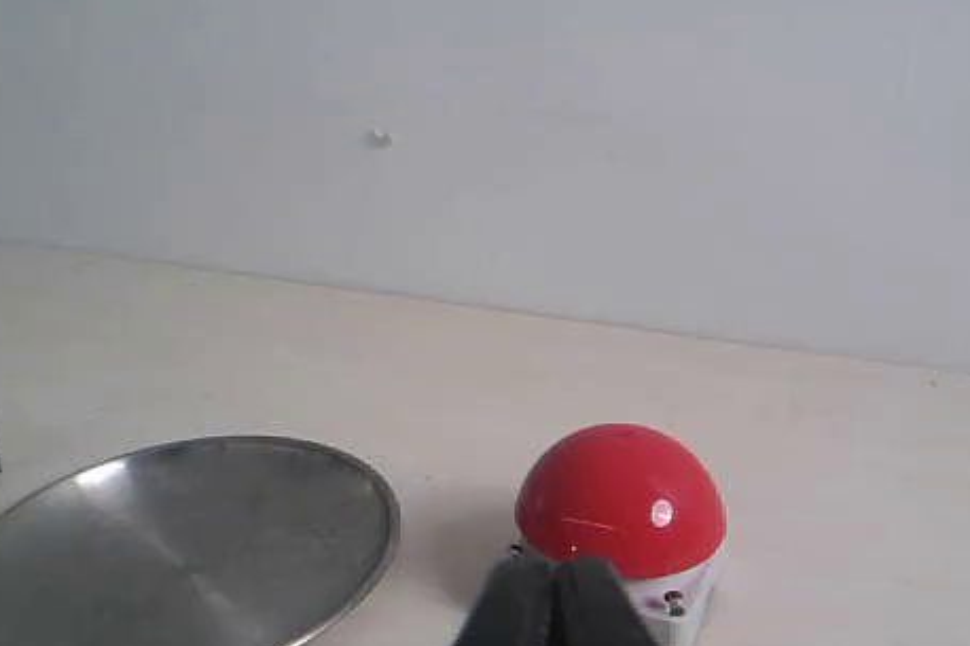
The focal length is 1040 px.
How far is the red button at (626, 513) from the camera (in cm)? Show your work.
Physical span: about 9.3 cm
Endpoints: (543, 454), (717, 578)
Span in pixels = sqrt((717 - 543)^2 + (578 - 454)^2) = 214 px
Depth = focal length * physical span / span in pixels = 1040 * 9.3 / 214 = 45.2 cm
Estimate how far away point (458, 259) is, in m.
0.79
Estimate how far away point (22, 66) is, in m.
0.87
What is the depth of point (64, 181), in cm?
90.7
